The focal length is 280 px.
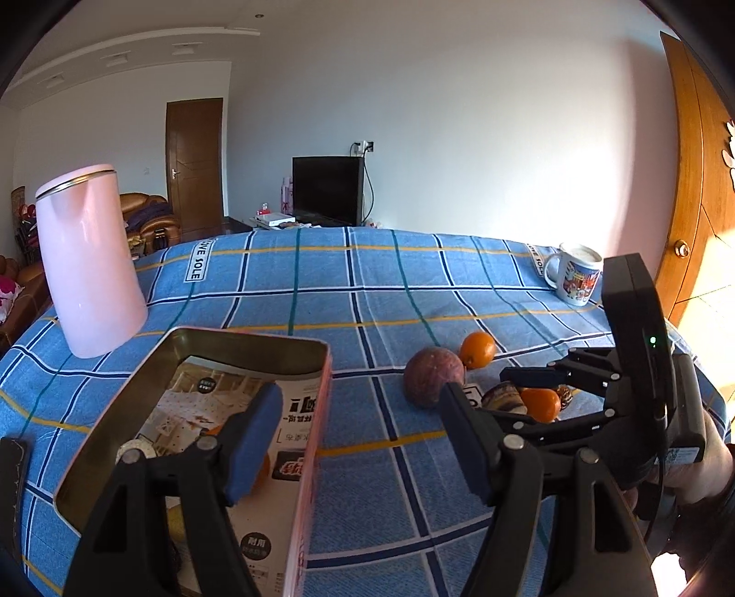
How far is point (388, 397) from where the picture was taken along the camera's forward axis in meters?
0.23

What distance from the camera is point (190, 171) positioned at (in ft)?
10.47

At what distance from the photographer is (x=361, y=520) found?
13.4cm

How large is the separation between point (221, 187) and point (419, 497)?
4645 mm

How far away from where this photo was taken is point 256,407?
0.09 metres

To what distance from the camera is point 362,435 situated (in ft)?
0.63

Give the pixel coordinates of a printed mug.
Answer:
(574,276)

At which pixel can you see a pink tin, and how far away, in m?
[317,413], 0.155 m

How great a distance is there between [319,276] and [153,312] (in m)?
0.25

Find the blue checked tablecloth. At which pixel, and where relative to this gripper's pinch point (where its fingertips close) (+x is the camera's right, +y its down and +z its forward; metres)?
(368, 285), offset (0.012, -0.075, 0.263)

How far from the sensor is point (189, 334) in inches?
8.68

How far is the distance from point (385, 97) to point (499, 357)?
1.71m

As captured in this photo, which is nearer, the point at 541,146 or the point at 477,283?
the point at 477,283

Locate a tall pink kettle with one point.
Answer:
(87, 262)

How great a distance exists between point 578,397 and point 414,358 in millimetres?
192

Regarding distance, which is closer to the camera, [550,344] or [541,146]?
[550,344]

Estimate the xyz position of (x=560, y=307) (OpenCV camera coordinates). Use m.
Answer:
(0.349, -0.011, 0.397)

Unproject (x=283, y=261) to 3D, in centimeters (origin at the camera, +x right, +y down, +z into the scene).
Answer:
(-11.1, -7.6, 39.5)

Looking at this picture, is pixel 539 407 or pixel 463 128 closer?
pixel 539 407

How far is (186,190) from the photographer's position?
10.769 feet

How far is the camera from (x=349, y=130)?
162.3 cm
